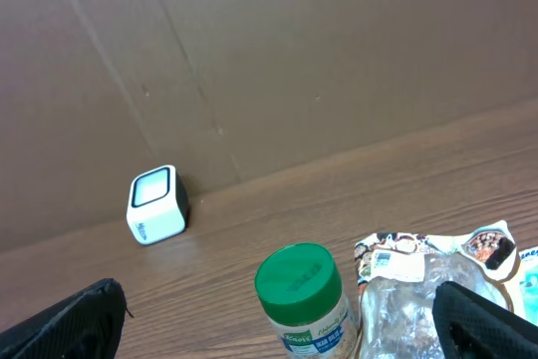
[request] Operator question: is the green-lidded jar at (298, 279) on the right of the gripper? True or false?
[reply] True
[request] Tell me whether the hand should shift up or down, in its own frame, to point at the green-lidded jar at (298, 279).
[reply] Down
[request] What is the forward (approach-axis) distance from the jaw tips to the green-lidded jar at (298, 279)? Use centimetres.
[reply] ~11.6 cm
